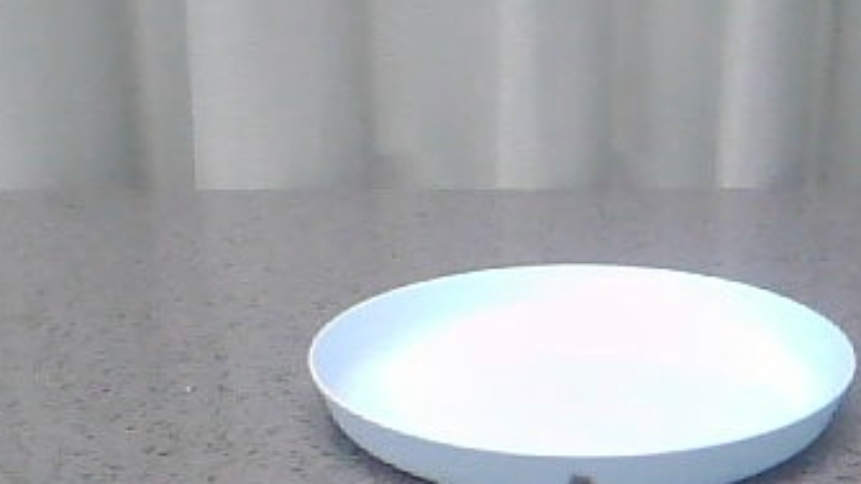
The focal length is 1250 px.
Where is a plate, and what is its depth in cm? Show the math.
Position in the image: (495, 382)
Edges: (316, 382), (849, 382)
Span in pixels = 849 - 316 = 533 px
True span ~ 17.5 cm
Distance from the camera = focal length * true span / span in pixels = 1250 * 17.5 / 533 = 41.0 cm
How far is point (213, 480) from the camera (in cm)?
38.3
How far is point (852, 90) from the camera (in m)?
0.76
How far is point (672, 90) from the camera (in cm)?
75.3
